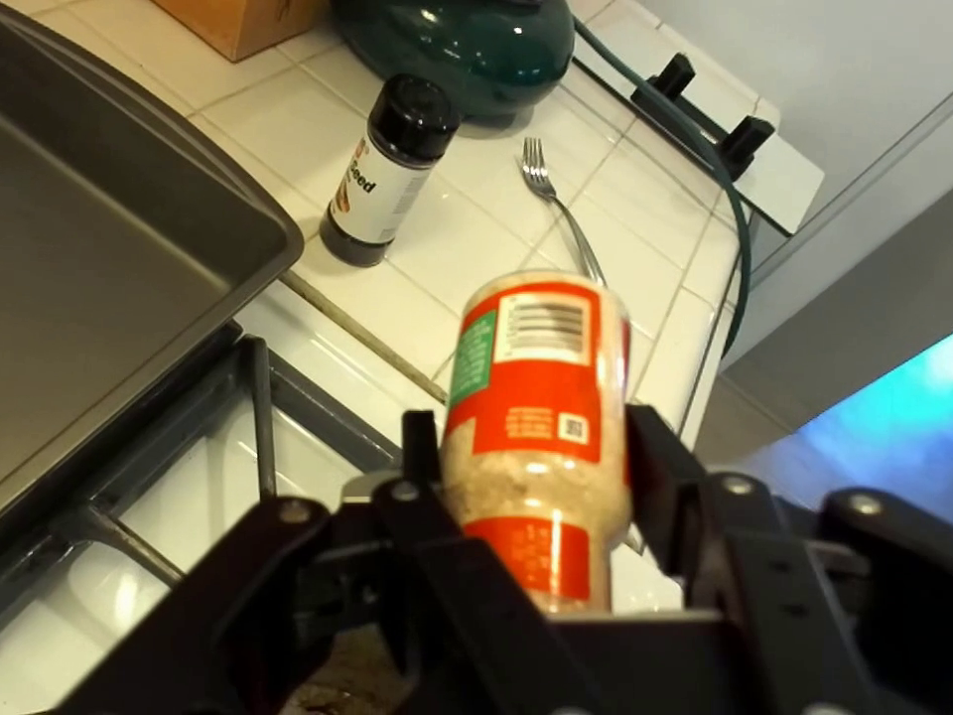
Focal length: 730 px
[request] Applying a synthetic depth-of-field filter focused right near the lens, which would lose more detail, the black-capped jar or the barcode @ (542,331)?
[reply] The black-capped jar.
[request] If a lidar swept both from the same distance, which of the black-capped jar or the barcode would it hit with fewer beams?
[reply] The barcode.
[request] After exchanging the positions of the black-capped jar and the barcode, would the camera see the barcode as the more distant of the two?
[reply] Yes.
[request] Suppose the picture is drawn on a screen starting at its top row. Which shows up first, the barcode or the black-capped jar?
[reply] The black-capped jar.
